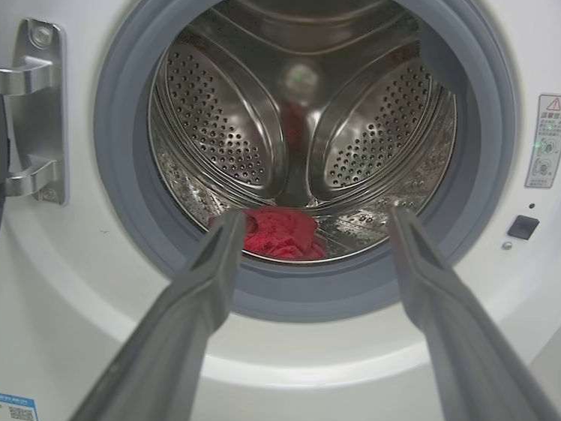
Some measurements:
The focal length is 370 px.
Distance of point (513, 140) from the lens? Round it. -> 28cm
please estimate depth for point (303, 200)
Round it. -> 76cm
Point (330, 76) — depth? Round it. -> 64cm
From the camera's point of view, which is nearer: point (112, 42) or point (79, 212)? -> point (112, 42)
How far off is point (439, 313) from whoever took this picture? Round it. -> 7cm
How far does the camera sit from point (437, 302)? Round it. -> 7cm
